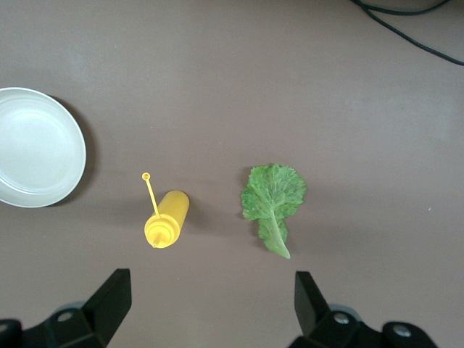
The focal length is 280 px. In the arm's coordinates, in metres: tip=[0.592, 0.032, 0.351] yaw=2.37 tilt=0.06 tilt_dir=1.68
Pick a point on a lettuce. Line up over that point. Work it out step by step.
Lettuce: at (271, 202)
Going straight down, the gripper lands at: (216, 178)
Error right in the picture ~ 0.097 m
Error up in the picture ~ -0.042 m
Picture right, in the arm's axes = (cos(yaw), sin(yaw)) = (cos(2.37), sin(2.37)) = (-0.717, 0.697)
Picture up, in the arm's axes = (-sin(yaw), cos(yaw)) = (-0.697, -0.717)
Move = error right * picture right + error up * picture up = 0.097 * (-0.717, 0.697) + (-0.042) * (-0.697, -0.717) = (-0.040, 0.098) m
Target = tip + move = (0.592, 0.032) + (-0.040, 0.098) = (0.552, 0.130) m
Distance to move = sqrt((-0.040)**2 + 0.098**2) = 0.106 m
Lined up before the move (within 0.02 m)? 0.106 >= 0.02, so no
